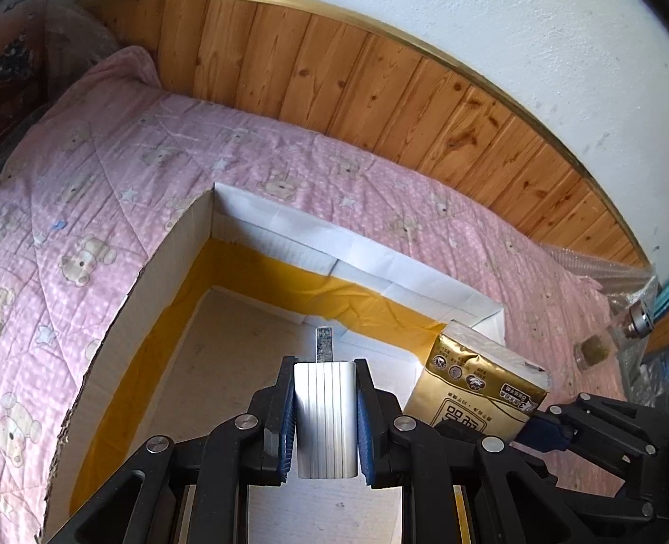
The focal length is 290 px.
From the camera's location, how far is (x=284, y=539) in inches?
5.80

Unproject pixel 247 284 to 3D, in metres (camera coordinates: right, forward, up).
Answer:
(-0.070, 0.228, -0.009)

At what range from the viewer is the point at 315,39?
1.160 feet

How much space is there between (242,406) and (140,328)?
0.112m

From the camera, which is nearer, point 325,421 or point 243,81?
point 325,421

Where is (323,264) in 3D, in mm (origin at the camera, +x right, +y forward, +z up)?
(-8, 194, 5)

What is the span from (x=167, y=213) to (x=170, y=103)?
0.289 m

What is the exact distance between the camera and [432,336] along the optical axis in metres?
0.235

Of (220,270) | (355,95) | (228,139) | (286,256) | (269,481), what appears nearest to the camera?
(269,481)

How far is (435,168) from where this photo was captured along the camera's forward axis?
1.676 feet

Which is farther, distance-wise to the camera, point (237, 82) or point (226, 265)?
point (237, 82)

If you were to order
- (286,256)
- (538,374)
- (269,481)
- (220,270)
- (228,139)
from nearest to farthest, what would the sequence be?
(269,481), (538,374), (286,256), (220,270), (228,139)

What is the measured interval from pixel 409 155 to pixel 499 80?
0.748 feet

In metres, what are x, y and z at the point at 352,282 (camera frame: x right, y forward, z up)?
(0.012, 0.203, -0.007)

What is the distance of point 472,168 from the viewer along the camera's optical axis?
0.492 metres

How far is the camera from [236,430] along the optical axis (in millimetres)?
70

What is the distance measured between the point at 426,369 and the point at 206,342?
178mm

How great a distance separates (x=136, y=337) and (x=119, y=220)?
204 millimetres

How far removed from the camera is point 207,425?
7.15 inches

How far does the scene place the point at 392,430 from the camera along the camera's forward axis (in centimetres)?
7.3

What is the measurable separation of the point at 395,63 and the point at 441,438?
1.594 feet

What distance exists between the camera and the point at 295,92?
1.412 ft

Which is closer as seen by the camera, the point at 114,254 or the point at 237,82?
the point at 114,254
